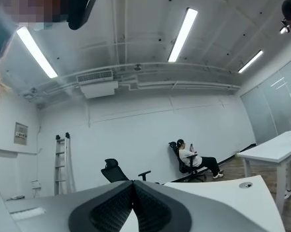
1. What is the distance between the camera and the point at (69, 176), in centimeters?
169.1 centimeters.
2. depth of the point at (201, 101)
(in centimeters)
337.4 centimeters.
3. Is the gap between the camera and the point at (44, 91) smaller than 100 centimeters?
No.
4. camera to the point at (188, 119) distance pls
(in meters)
2.957 meters.
